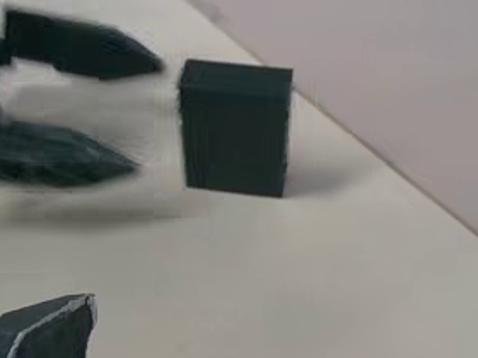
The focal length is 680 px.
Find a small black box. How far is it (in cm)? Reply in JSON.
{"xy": [234, 104], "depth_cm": 25.6}
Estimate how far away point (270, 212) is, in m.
0.284
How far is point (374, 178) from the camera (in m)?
0.304
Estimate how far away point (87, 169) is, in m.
0.254
